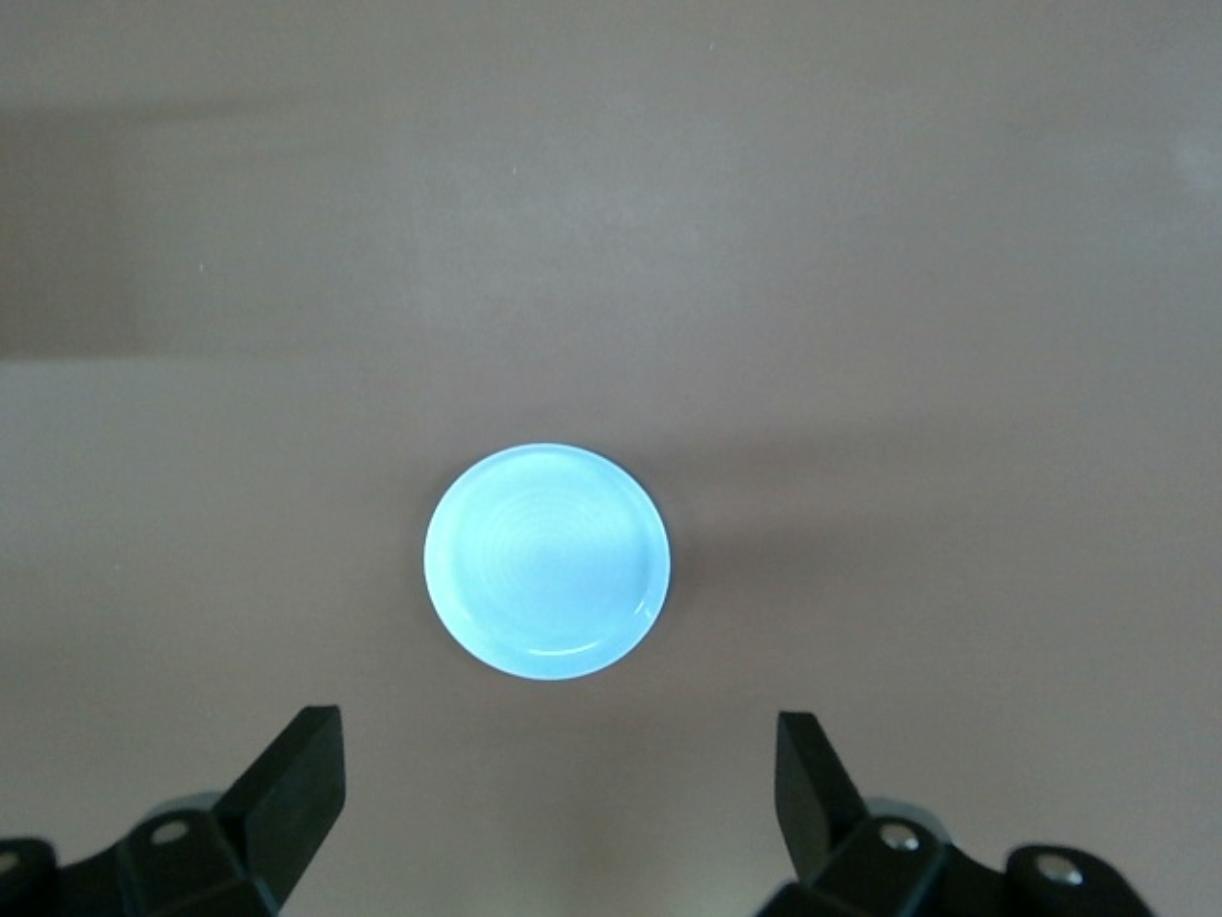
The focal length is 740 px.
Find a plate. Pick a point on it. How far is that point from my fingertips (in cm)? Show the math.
Where the fingertips would meet: at (567, 730), depth ≈ 16.4 cm
Plate: at (545, 543), depth ≈ 57.0 cm
Ahead = object depth - fingertip depth = 57.0 - 16.4 = 40.6 cm
Right of the fingertips ≈ -4.4 cm
Down from the fingertips ≈ 0.3 cm
Total distance = √(ahead² + right² + down²) = √(40.6² + (-4.4)² + 0.3²) = 40.8 cm
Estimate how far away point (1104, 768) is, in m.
0.601
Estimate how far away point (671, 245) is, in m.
0.531
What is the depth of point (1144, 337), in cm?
54.0
